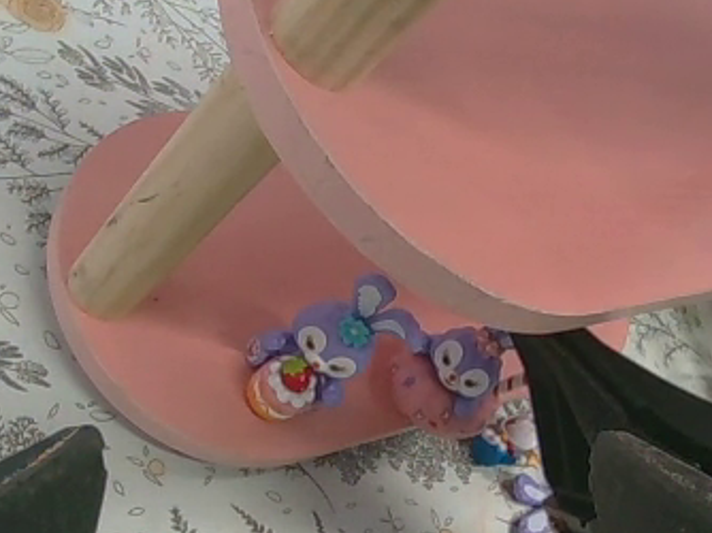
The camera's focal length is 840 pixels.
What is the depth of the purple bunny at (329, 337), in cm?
35.0
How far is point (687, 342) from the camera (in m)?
0.648
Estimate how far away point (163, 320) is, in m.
0.358
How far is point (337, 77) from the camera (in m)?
0.218
